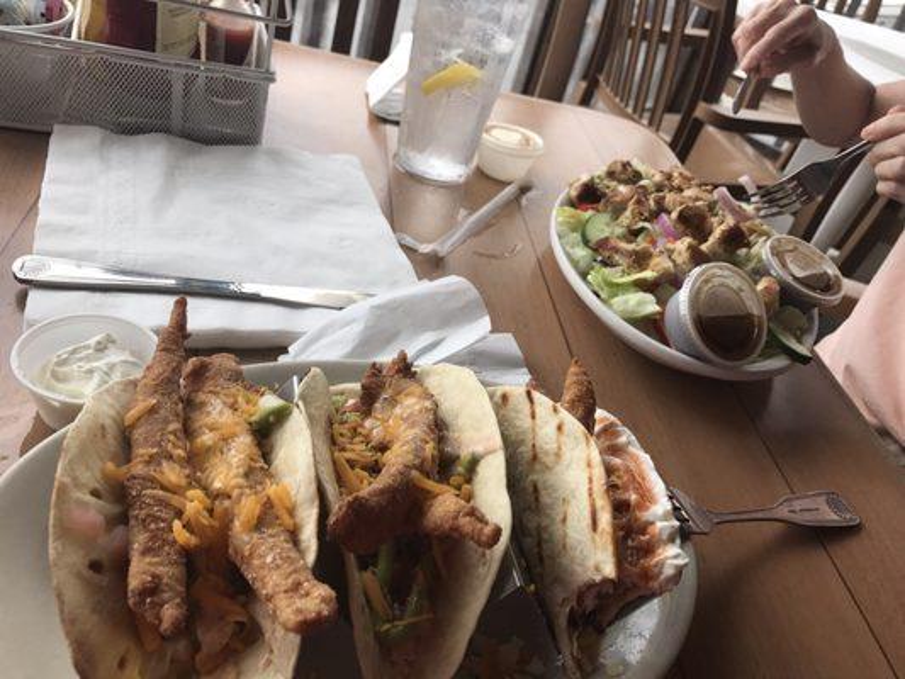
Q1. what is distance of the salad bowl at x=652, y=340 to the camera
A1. 66.4 cm.

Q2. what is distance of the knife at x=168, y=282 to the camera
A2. 59.1 cm.

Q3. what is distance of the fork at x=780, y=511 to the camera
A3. 57.5 cm.

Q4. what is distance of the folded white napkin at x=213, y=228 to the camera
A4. 66.4 cm.

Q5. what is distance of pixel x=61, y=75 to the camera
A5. 68.7 cm.

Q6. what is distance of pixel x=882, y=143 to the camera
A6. 80.2 cm.

